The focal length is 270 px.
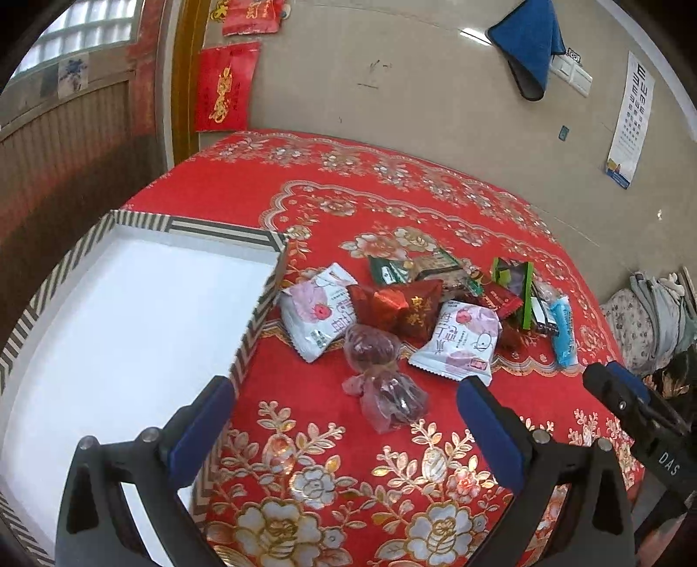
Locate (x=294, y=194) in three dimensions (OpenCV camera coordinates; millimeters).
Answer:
(-68, -144, 342)

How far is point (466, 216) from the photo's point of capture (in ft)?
1.361

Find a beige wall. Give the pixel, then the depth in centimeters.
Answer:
(414,96), 49.8 centimeters

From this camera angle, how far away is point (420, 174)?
1.679ft

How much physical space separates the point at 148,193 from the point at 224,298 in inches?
10.45

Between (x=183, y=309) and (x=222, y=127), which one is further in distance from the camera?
(x=222, y=127)

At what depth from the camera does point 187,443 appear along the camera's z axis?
0.063m

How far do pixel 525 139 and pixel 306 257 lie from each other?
0.714 meters

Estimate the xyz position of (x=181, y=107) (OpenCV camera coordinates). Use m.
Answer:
(-0.430, -0.508, 0.468)

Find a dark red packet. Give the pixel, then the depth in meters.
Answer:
[401,308], 0.186 meters

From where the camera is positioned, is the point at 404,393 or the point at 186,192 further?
the point at 186,192

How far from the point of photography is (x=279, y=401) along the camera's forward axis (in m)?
0.163

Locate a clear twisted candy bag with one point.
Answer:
(384, 380)

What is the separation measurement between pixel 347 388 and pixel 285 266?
4.62 inches

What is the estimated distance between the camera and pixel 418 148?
0.596 metres

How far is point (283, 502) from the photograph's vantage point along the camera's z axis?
4.71 inches

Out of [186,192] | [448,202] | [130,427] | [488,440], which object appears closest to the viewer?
[488,440]

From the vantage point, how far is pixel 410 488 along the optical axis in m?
0.137

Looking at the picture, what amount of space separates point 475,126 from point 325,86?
39.5 centimetres

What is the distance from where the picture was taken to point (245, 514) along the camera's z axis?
10.9 cm
